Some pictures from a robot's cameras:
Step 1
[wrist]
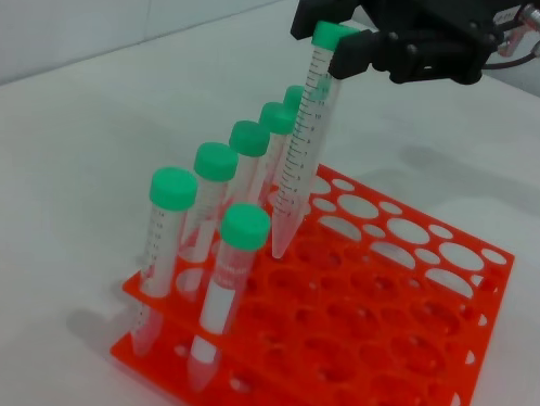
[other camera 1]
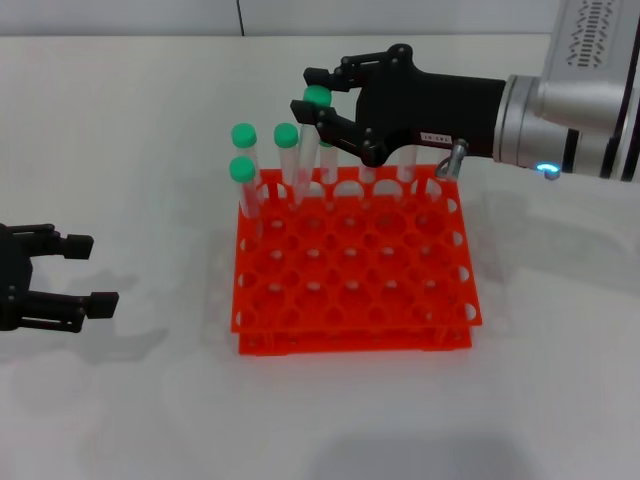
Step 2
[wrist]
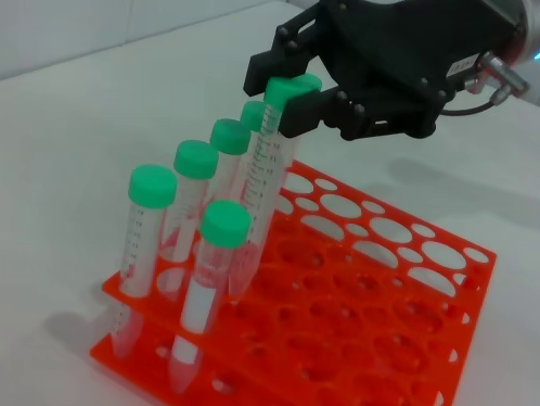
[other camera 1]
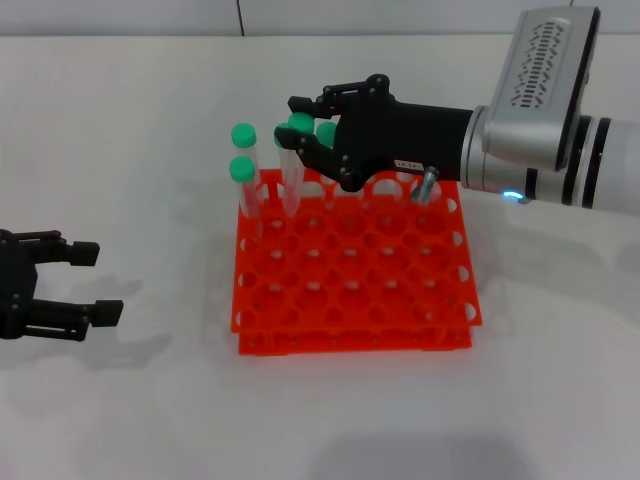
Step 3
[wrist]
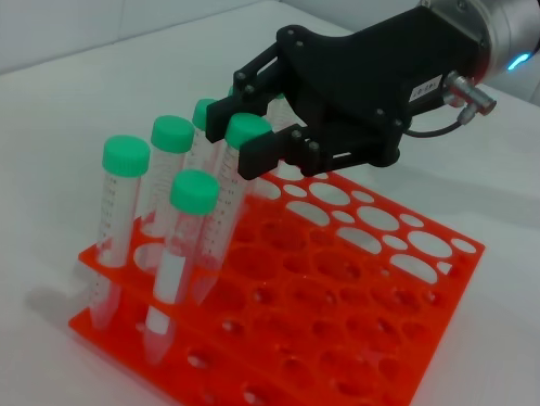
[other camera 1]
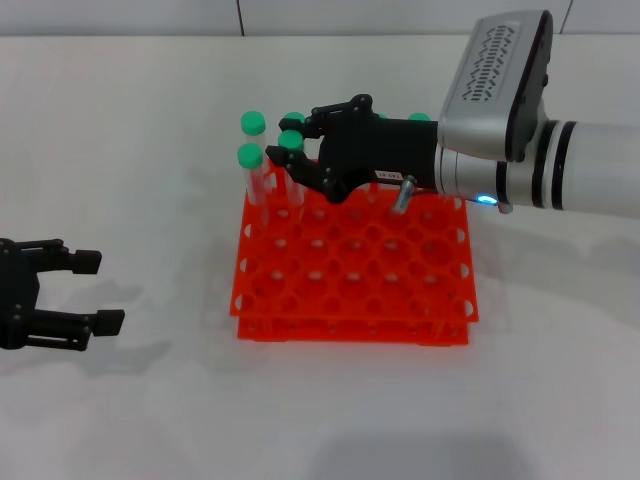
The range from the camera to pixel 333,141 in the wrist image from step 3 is 29.0 centimeters.
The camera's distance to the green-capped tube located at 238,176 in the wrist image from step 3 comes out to 30.2 centimeters.
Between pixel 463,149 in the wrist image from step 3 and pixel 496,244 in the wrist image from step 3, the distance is 18.7 centimeters.
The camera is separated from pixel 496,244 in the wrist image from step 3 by 53.8 centimeters.
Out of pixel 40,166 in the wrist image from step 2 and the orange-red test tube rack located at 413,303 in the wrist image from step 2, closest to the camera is the orange-red test tube rack located at 413,303 in the wrist image from step 2.
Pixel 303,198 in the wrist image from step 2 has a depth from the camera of 45.0 centimeters.
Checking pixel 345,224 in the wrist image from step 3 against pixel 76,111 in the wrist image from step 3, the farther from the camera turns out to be pixel 76,111 in the wrist image from step 3.
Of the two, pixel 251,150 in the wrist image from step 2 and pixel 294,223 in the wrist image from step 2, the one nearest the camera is pixel 251,150 in the wrist image from step 2.
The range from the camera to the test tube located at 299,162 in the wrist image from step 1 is 35.4 centimeters.
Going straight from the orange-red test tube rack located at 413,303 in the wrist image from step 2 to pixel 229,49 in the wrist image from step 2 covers 45.9 centimeters.
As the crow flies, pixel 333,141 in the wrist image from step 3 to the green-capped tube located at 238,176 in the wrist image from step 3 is 4.6 centimeters.
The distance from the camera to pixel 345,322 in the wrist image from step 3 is 33.0 centimeters.
